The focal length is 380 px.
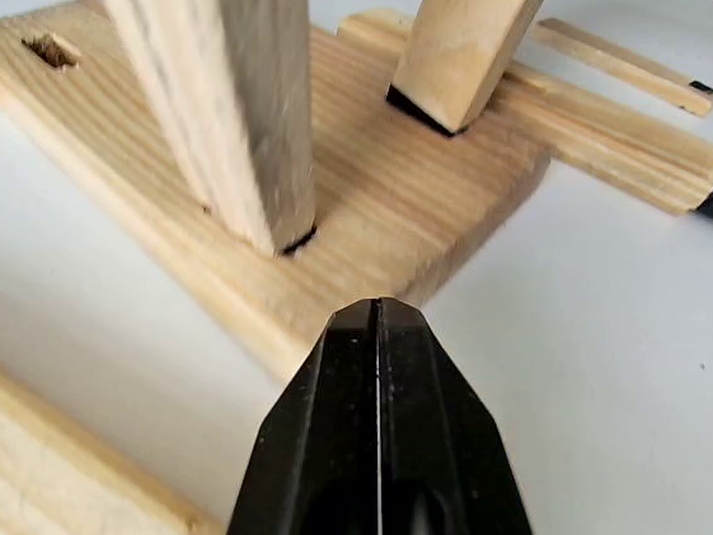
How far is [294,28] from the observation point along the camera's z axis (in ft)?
0.28

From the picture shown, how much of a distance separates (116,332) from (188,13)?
0.09 metres

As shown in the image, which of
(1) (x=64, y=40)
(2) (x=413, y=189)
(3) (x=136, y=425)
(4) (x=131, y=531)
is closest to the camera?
(4) (x=131, y=531)

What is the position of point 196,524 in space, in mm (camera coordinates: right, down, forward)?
(-33, 53, 79)

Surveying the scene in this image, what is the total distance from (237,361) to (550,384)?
0.10 metres

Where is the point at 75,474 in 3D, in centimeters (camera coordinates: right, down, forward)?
(-6.0, 4.5, 8.3)

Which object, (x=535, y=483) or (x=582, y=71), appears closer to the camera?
(x=535, y=483)

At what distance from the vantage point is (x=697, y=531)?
9.1 centimetres

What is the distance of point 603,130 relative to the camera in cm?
17.8

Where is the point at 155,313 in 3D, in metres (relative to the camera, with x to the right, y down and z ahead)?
(-0.062, 0.014, 0.121)

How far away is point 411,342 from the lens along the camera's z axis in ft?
0.24

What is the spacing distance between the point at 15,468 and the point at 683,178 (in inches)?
9.48

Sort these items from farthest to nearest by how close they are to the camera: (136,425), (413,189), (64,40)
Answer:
(64,40) > (413,189) > (136,425)

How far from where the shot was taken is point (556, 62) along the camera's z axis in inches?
10.63

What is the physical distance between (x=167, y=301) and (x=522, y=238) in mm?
133

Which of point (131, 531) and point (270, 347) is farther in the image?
point (270, 347)

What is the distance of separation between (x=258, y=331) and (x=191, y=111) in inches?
2.28

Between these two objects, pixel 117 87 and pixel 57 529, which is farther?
pixel 117 87

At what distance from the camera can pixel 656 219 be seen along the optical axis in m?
0.17

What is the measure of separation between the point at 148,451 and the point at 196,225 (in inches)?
2.57

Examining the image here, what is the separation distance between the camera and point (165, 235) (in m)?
0.12

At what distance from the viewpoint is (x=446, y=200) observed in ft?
0.47

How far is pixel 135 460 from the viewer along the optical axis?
0.10 meters
